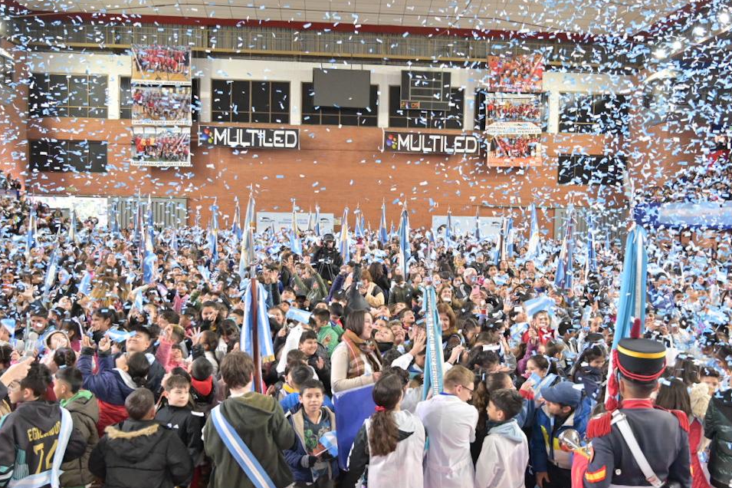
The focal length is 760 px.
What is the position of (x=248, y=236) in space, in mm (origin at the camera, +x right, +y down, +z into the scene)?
(-1116, -66, 7406)

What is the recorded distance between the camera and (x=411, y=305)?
976 cm

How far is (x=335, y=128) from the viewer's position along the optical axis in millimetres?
25949

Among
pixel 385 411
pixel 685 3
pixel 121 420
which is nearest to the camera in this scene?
pixel 385 411

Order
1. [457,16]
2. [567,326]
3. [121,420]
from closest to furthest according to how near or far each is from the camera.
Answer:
[121,420]
[567,326]
[457,16]

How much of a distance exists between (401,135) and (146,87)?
822cm

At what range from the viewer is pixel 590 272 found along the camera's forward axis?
12322mm

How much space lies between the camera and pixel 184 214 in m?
25.3

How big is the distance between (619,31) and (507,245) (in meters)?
9.34

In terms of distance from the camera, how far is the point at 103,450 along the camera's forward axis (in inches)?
165

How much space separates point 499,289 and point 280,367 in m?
5.35

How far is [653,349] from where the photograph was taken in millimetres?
3015

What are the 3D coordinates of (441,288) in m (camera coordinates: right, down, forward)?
(0.99, 0.59, 9.81)

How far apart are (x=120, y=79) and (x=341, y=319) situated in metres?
20.5

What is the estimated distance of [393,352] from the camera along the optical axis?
253 inches

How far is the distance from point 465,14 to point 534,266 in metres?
11.5

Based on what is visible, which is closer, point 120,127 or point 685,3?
point 685,3

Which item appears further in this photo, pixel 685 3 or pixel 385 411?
pixel 685 3

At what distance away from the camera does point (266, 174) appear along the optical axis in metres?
25.7

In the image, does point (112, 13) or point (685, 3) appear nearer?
point (685, 3)

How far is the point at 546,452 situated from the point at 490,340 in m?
1.47

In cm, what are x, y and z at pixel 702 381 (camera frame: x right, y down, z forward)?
(223, 91, 484)

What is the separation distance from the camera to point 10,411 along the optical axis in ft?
16.0
